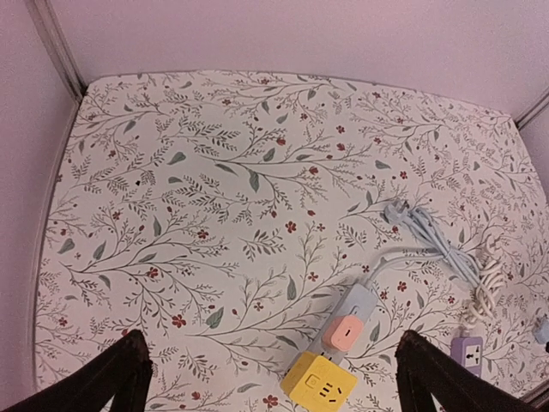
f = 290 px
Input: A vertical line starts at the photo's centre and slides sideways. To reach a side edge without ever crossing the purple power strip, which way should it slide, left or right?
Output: left
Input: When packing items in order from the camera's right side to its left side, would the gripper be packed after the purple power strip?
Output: yes
